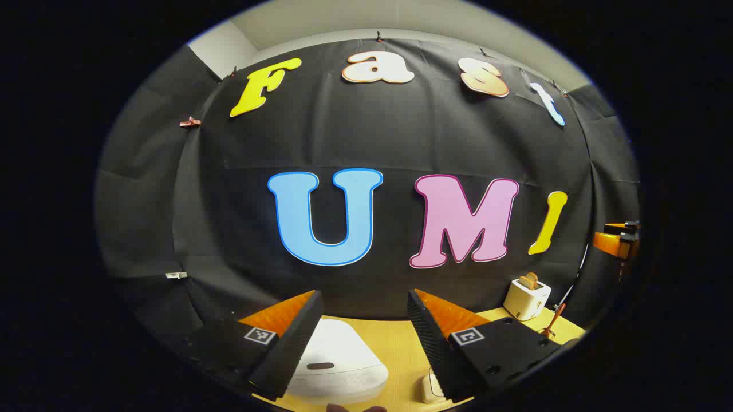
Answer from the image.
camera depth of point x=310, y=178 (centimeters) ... 48.1
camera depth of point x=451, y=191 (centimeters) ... 45.6
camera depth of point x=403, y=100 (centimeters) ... 43.4
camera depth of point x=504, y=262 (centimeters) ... 49.4
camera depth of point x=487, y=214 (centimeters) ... 45.9
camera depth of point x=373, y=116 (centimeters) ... 44.8
